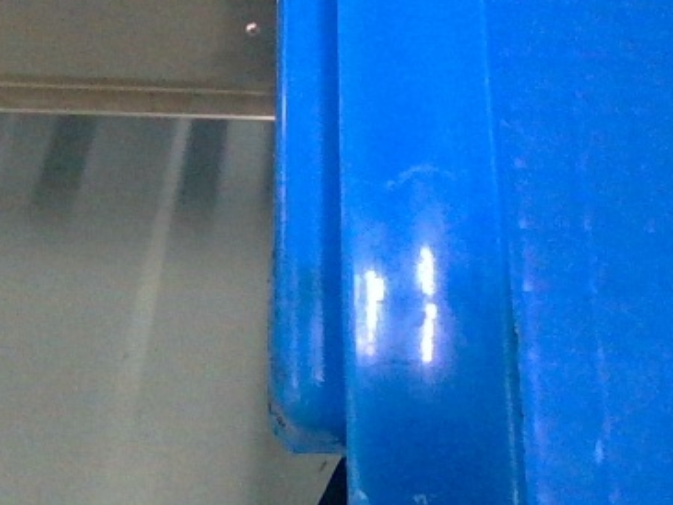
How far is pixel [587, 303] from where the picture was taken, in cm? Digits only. 22.4
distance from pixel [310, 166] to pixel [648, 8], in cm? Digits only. 22.6
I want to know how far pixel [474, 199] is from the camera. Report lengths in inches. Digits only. 2.7
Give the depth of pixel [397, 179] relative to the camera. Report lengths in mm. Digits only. 71
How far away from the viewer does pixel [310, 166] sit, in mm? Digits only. 74
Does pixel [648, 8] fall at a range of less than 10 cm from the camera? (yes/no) no
